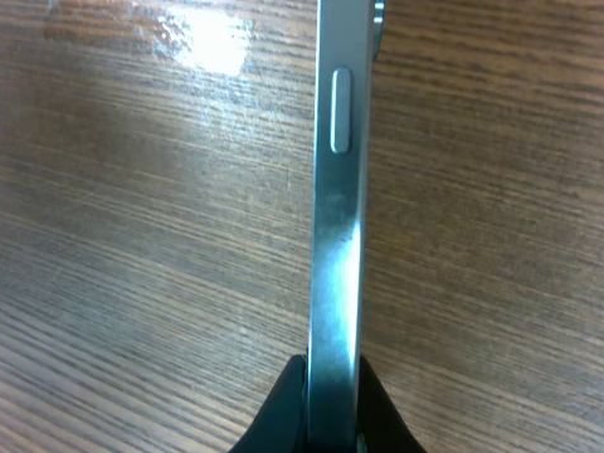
Less than 5.7 inches between the lens and point (340,243)?
Answer:
Yep
Less than 10 inches between the lens and point (476,193)?
Answer:
Yep
Less than 7 inches between the lens and point (441,355)?
Answer:
Yep
Less than 3 inches between the lens and point (84,111)?
Answer:
Nope
Less than 4 inches between the lens and point (307,193)?
Answer:
Nope
Less than 3 inches between the lens and point (463,160)?
Answer:
Nope
